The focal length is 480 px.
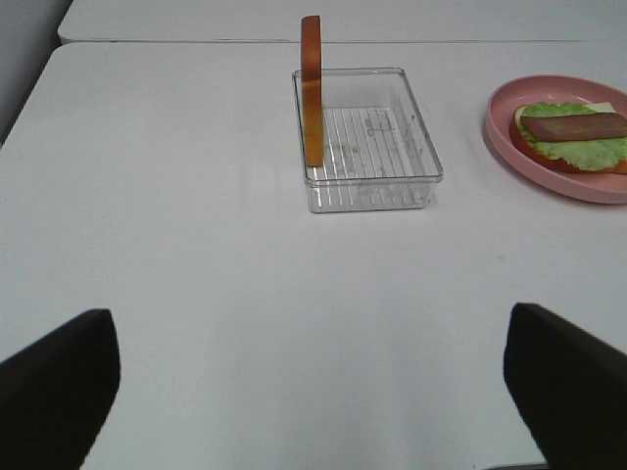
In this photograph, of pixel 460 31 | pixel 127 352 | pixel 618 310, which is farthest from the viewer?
pixel 460 31

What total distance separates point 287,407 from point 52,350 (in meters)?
0.281

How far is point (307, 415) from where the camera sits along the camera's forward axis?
34.6 cm

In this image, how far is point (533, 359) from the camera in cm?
10.8

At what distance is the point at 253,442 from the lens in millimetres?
333

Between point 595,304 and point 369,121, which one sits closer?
point 595,304

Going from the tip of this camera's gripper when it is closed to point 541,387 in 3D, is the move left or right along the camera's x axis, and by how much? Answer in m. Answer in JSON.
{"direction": "right", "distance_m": 0.050}

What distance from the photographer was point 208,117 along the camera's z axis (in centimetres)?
57.2

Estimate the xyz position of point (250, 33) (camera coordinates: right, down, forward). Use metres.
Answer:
(-0.089, -0.262, 0.706)

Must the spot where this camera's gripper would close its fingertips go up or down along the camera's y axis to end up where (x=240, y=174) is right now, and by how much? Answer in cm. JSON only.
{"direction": "up", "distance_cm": 7.3}

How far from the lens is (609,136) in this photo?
525mm

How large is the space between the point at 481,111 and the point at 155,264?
1.403 ft

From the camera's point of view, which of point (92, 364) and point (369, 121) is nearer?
point (92, 364)

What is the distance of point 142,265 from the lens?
1.400 ft

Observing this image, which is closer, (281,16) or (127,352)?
(127,352)

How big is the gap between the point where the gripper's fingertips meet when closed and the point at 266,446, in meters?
0.247

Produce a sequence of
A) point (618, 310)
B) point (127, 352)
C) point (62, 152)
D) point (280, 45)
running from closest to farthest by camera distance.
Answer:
1. point (127, 352)
2. point (618, 310)
3. point (62, 152)
4. point (280, 45)

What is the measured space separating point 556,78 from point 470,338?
1.286 ft

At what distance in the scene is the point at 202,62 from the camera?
2.135ft

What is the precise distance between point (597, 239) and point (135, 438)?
1.439 feet

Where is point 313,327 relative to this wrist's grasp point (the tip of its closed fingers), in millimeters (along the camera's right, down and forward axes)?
(2, 61, 273)

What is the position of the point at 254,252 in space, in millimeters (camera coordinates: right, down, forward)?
(-53, 35, 443)

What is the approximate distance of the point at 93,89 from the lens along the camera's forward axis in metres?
0.597

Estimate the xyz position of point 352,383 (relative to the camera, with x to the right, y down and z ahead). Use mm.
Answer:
(30, 127, 363)

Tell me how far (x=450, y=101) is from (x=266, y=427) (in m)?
0.452

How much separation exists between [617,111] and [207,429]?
0.580 meters

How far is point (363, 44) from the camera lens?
0.702 metres
